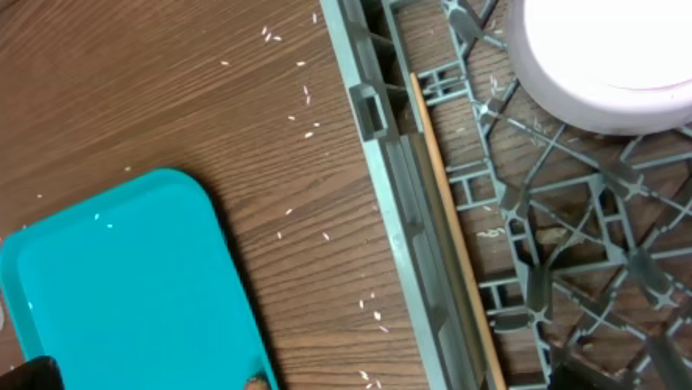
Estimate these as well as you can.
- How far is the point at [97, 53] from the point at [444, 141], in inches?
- ~13 in
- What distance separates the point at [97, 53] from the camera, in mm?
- The depth is 450 mm.
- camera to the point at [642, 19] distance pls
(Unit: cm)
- It's 22 cm away.
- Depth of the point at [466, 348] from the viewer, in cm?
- Somewhere near 31 cm.
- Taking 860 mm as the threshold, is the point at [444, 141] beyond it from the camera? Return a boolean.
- False
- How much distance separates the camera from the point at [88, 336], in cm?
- About 49 cm.
